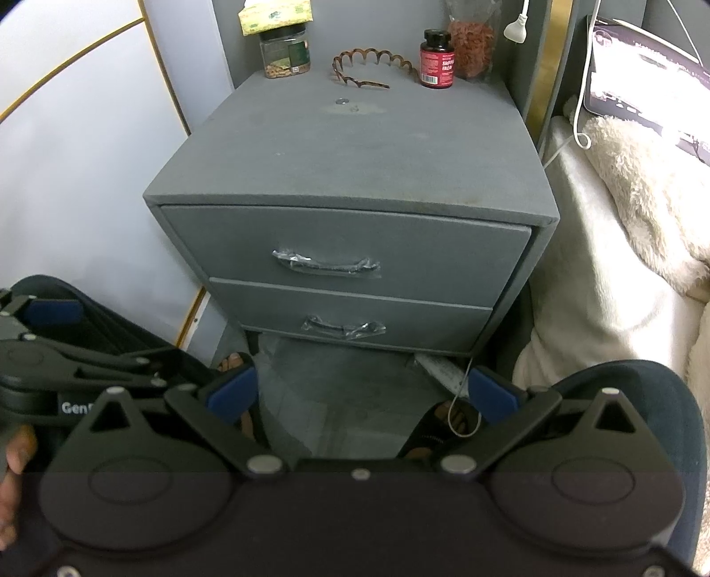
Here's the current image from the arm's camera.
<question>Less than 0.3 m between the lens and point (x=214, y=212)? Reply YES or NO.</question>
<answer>NO.</answer>
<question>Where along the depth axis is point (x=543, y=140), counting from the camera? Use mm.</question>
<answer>Estimated at 424 mm.</answer>
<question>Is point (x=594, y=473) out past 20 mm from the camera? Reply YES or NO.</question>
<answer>YES.</answer>
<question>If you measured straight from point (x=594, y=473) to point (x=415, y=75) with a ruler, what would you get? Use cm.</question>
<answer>Best guess: 60 cm.</answer>
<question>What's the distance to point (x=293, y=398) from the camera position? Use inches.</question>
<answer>Point (x=293, y=398) sits about 29 in away.</answer>
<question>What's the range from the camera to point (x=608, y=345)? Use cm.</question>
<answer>Somewhere near 25 cm.</answer>
